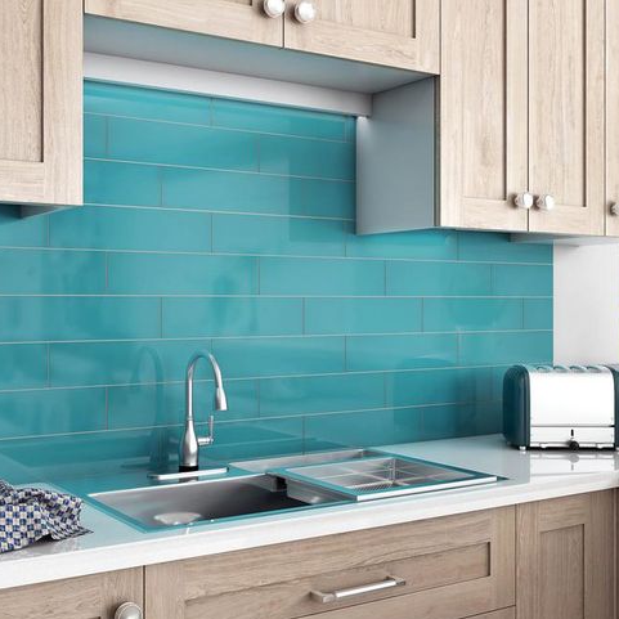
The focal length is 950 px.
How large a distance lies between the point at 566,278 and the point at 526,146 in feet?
2.54

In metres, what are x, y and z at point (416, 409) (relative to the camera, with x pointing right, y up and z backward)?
(0.30, -0.29, -2.72)

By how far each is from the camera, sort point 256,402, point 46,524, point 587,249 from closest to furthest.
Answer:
point 46,524 → point 256,402 → point 587,249

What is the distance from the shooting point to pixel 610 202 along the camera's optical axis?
2604 mm

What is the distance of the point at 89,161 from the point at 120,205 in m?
0.13

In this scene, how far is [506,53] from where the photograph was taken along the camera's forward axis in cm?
237

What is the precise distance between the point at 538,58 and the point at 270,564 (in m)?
1.46

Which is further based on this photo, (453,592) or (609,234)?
(609,234)

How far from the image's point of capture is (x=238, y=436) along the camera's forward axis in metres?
2.41

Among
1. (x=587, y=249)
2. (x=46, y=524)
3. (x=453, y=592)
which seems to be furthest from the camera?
(x=587, y=249)

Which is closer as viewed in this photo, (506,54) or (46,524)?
(46,524)

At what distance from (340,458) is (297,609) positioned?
0.70 metres

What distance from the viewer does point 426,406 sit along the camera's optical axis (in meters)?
2.74

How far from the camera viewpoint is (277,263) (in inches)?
96.5

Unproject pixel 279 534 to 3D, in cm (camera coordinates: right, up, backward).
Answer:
(-6, -42, -178)

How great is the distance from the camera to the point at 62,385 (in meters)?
2.14

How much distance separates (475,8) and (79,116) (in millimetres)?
1075

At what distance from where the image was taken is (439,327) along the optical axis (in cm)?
277

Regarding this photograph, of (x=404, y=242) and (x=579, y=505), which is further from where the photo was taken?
(x=404, y=242)

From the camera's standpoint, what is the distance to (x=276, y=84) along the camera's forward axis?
2385 millimetres

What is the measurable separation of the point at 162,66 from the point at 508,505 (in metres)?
1.28

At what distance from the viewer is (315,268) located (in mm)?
2519

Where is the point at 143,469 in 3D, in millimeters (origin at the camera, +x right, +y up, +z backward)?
(-394, -378, -2249)
